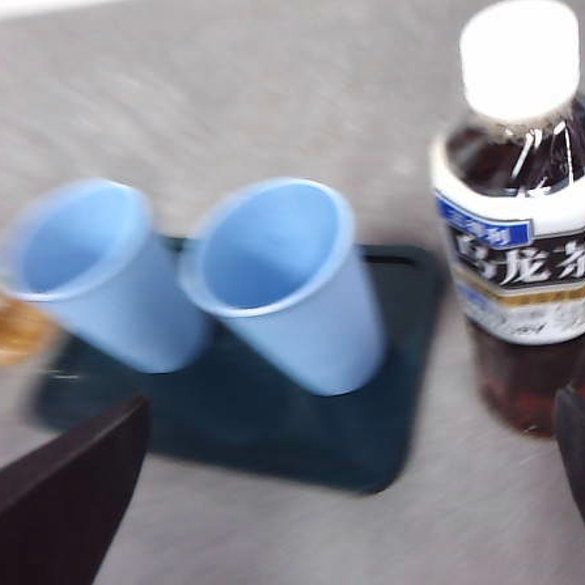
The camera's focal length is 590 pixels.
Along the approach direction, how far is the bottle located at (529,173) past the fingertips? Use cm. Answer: 6.4 cm along the approach axis.
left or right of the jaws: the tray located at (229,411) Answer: It's left for the tray located at (229,411).
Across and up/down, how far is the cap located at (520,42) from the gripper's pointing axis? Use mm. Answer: Go 43 mm to the right and 71 mm up.
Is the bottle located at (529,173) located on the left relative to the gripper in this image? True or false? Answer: False.
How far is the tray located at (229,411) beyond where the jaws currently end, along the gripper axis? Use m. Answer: About 0.198 m along the axis.
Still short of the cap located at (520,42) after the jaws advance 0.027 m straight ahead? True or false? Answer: True.
